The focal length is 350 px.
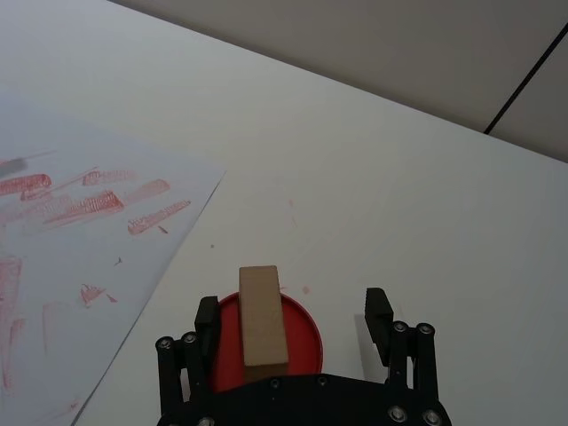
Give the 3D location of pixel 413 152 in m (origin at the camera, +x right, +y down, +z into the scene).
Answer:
(0.102, -0.049, 0.280)

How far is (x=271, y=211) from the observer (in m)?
0.23

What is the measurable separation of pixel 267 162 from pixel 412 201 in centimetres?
10.9

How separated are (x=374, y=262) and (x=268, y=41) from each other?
0.25 m

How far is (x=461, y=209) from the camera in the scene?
0.25 metres

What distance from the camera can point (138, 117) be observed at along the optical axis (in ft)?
0.88

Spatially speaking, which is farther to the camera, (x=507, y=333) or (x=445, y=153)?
(x=445, y=153)

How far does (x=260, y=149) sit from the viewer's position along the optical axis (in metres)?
0.27

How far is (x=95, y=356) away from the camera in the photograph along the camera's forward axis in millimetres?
167

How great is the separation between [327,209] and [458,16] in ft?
0.60

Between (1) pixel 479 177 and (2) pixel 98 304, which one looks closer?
(2) pixel 98 304

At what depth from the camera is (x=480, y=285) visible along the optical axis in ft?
0.72

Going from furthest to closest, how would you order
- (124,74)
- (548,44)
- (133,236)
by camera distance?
(124,74)
(548,44)
(133,236)

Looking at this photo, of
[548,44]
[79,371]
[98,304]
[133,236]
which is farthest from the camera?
[548,44]

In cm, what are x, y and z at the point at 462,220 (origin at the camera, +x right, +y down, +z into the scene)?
(12.6, 0.5, 24.8)

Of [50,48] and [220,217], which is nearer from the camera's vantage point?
[220,217]

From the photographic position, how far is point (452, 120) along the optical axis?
0.32 m

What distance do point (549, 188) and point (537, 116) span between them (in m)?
0.06

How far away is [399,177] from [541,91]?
139 mm

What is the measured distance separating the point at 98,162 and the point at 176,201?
65 mm

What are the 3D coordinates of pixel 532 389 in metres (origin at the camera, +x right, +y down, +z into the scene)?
(0.131, 0.093, 0.183)

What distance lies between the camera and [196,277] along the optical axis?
0.20 meters

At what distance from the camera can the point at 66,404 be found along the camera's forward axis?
6.04 inches
